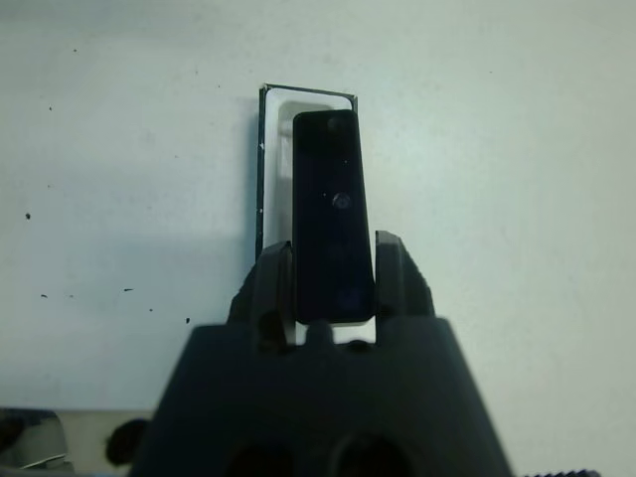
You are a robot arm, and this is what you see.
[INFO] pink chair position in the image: Not in frame
[INFO] box pixel: [269, 148]
